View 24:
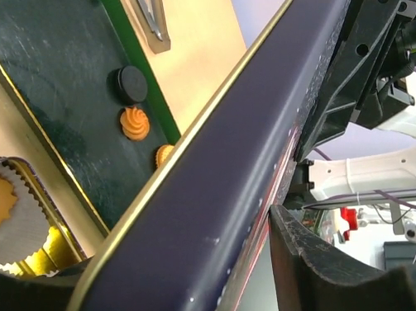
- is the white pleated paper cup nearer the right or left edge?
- Left
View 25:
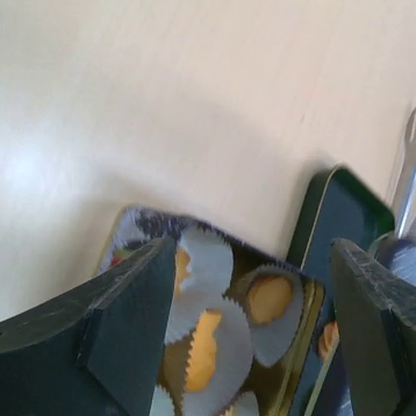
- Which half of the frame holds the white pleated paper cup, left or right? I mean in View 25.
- Right
